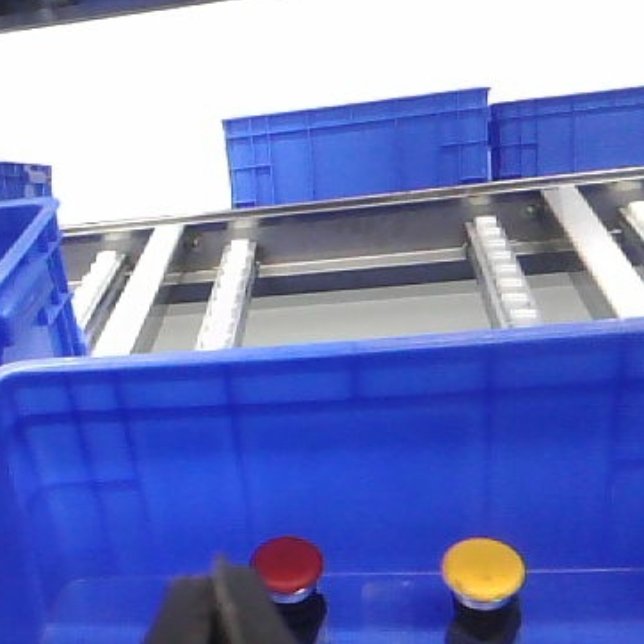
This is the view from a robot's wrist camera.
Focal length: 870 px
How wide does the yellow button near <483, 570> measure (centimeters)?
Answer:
Just about 3.9cm.
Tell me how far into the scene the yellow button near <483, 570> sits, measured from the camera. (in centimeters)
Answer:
Estimated at 43.3cm.
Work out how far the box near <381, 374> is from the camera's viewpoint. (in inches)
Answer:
I'd say 18.6in.
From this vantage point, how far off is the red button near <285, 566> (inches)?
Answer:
I'd say 18.0in.
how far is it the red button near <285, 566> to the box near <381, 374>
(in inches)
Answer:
It comes to 4.5in.
